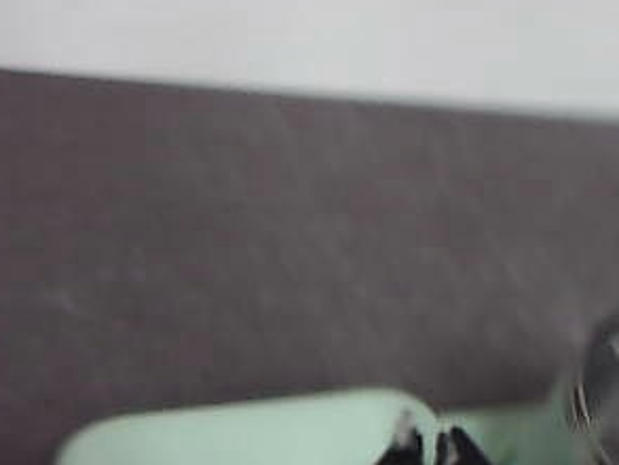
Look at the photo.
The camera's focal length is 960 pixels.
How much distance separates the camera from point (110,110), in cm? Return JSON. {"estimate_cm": 69.6}
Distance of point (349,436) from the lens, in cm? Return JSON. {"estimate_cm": 40.9}
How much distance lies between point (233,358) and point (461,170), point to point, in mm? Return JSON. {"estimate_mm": 302}
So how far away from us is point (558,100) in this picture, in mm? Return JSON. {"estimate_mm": 888}
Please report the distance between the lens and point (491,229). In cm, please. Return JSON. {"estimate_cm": 71.1}
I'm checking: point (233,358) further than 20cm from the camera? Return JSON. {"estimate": true}
